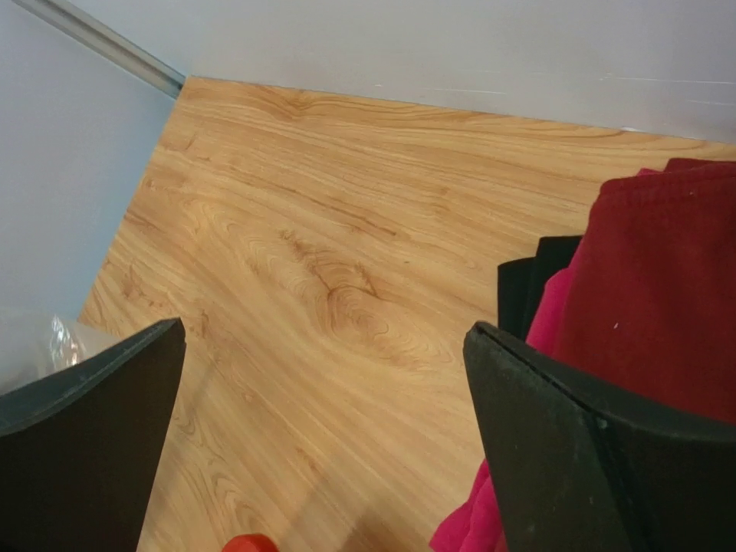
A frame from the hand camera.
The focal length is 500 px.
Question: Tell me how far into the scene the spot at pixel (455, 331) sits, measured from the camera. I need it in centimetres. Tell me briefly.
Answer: Roughly 29.7 centimetres.

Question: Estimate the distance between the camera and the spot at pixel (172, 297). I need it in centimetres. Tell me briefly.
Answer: Maybe 51.0 centimetres.

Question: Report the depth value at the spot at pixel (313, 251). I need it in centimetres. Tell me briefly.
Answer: 39.4 centimetres or so.

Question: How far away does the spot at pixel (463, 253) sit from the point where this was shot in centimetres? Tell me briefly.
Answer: About 30.9 centimetres.

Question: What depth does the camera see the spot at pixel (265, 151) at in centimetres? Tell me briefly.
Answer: Maybe 47.5 centimetres.

